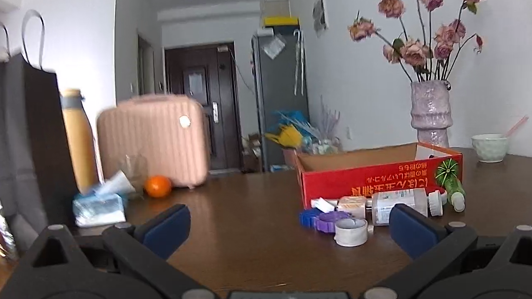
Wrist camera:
- Which border of the frame, right or left, lies nearest the tape roll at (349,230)? Return JSON.
- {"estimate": "right"}
- Pushed sideways the short way to the frame's border, which border does the cardboard box at (366,172) hit, right or left? Return JSON.
- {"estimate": "right"}
